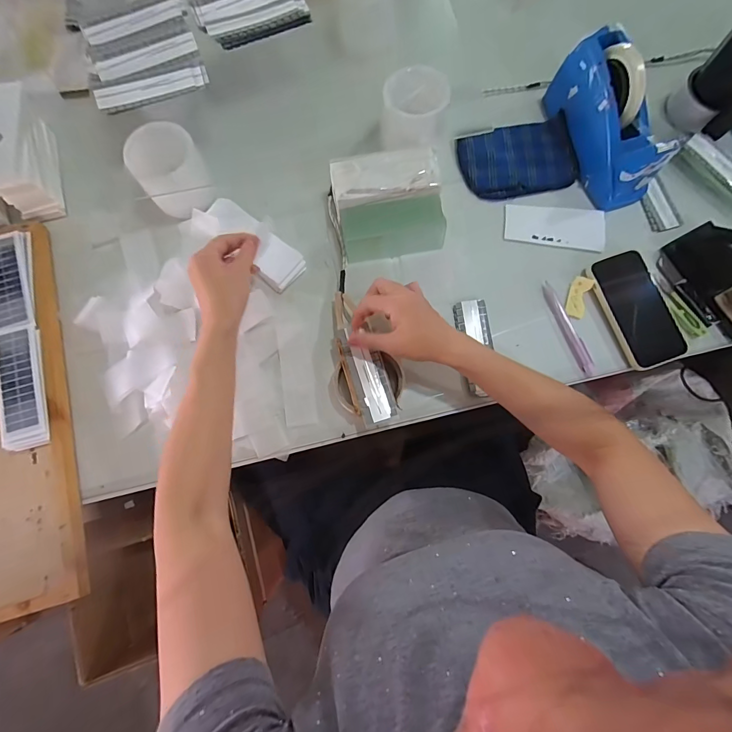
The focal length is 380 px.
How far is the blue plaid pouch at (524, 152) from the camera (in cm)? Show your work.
Edge pixels: (461, 173), (573, 150)
True size: about 17.0 cm
Apparent size = sqrt((573 - 461)^2 + (173 - 150)^2) = 114 px
Depth = focal length * true size / apparent size = 380 * 17.0 / 114 = 56.7 cm
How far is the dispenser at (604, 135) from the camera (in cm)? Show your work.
Edge pixels: (571, 51), (644, 193)
True size: about 22.4 cm
Apparent size = sqrt((644 - 571)^2 + (193 - 51)^2) = 160 px
Depth = focal length * true size / apparent size = 380 * 22.4 / 160 = 53.2 cm
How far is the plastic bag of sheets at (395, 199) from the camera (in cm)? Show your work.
Edge pixels: (331, 201), (441, 184)
True size: about 15.7 cm
Apparent size = sqrt((441 - 331)^2 + (201 - 184)^2) = 111 px
Depth = focal length * true size / apparent size = 380 * 15.7 / 111 = 53.7 cm
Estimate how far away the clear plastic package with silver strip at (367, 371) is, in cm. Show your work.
Edge pixels: (346, 329), (373, 424)
True size: about 12.5 cm
Apparent size = sqrt((373 - 346)^2 + (424 - 329)^2) = 99 px
Depth = focal length * true size / apparent size = 380 * 12.5 / 99 = 48.0 cm
